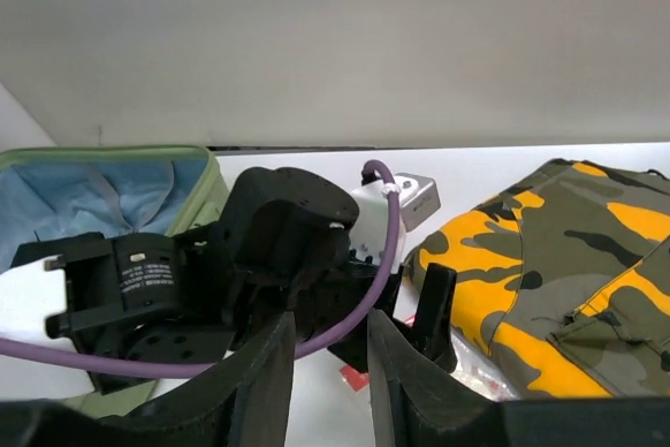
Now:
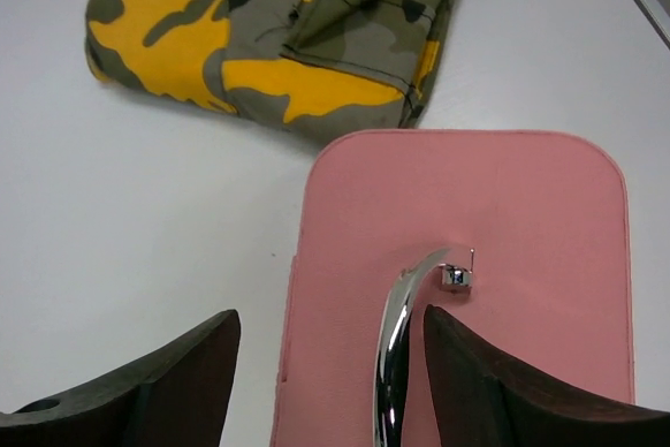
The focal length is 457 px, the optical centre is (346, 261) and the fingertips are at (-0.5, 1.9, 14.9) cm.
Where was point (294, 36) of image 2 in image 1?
[563, 332]
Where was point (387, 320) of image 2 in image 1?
out of view
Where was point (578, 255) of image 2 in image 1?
out of view
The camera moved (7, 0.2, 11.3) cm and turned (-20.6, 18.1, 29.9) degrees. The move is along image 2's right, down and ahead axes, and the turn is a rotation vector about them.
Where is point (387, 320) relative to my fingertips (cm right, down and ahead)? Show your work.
Same point in image 1: out of view, so can't triangulate
Depth by eye: about 13.5 cm
Right of the camera = (x - centre x) * depth / focal length = (387 - 346) * 13.5 / 457 = 1.2 cm
Down from the camera = (y - centre y) * depth / focal length = (320 - 261) * 13.5 / 457 = 1.7 cm
From the fingertips = (right, down, depth) - fingertips = (1.2, 1.7, 13.5) - (-0.5, 1.9, 14.9) = (1.7, -0.2, -1.4) cm
Is that point where the fingertips would close? maybe
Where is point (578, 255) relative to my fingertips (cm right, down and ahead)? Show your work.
Same point in image 1: out of view, so can't triangulate
Depth by eye: about 15.4 cm
Right of the camera = (x - centre x) * depth / focal length = (578 - 346) * 15.4 / 457 = 7.8 cm
Down from the camera = (y - centre y) * depth / focal length = (255 - 261) * 15.4 / 457 = -0.2 cm
From the fingertips = (right, down, depth) - fingertips = (7.8, -0.2, 15.4) - (-0.5, 1.9, 14.9) = (8.3, -2.1, 0.5) cm
Is that point where the fingertips would close? no
